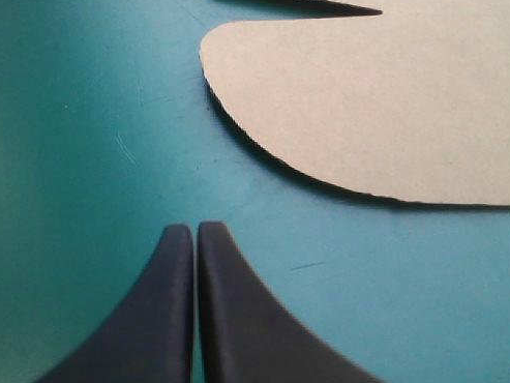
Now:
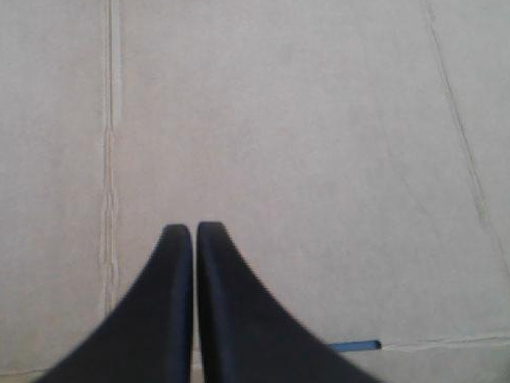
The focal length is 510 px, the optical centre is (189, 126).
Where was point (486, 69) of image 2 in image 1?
out of view
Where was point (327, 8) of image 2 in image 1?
out of view
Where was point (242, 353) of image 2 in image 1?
on the gripper
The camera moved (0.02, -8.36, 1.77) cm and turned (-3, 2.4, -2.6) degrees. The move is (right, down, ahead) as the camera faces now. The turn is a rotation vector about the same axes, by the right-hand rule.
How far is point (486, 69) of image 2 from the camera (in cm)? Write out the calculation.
In image 1: out of view, so can't triangulate
Estimated depth ≈ 28.1 cm
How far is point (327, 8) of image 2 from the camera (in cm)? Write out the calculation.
In image 1: out of view, so can't triangulate
Estimated depth ≈ 29.7 cm
